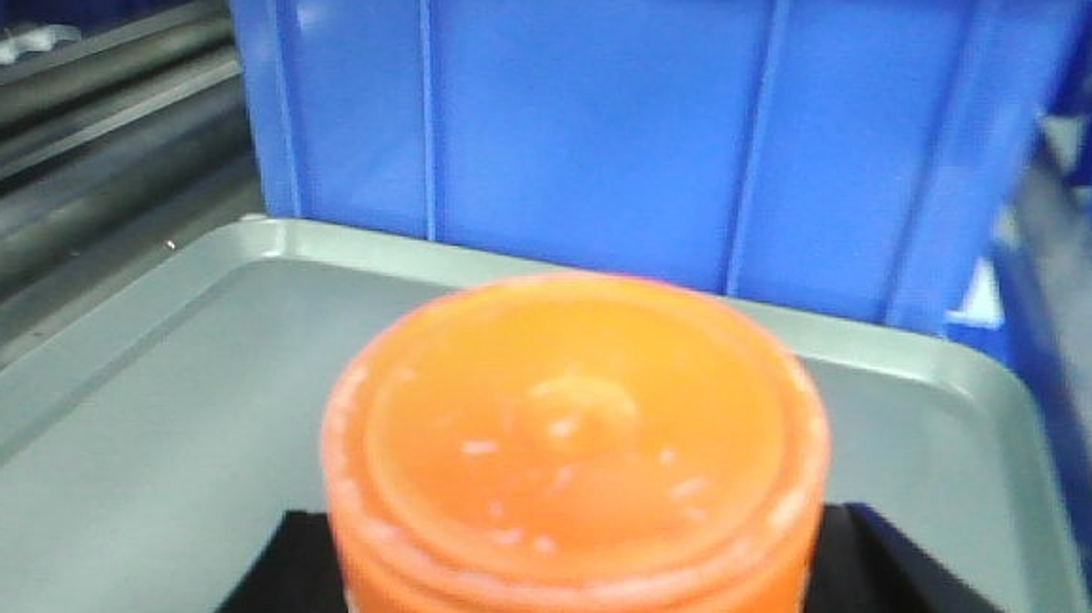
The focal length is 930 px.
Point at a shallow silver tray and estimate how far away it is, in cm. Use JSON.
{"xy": [167, 385], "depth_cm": 35.1}
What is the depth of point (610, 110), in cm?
38.9
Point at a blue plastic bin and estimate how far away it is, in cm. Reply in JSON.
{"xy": [678, 101], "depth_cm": 37.8}
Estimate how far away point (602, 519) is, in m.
0.074
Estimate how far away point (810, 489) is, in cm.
7.8
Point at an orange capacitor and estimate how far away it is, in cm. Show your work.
Pixel: (574, 517)
Opposite edges: (332, 535), (816, 535)
Size in pixels = 816 - 332 = 484 px
Real size: about 4.0 cm
Distance from the camera = focal length * real size / size in pixels = 930 * 4.0 / 484 = 7.7 cm
